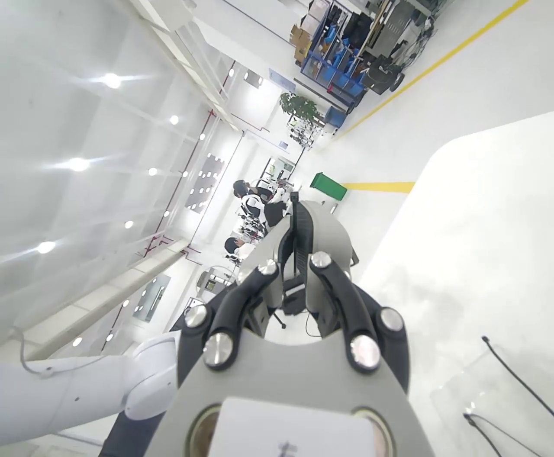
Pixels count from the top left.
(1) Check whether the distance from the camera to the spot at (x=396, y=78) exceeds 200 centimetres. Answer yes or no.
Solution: Yes
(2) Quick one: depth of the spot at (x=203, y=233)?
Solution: Its depth is about 684.0 centimetres.
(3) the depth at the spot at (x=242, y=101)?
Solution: About 654.3 centimetres from the camera.
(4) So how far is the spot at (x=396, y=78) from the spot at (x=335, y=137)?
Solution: That's roughly 235.6 centimetres.
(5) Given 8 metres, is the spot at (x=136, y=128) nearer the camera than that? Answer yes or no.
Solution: Yes
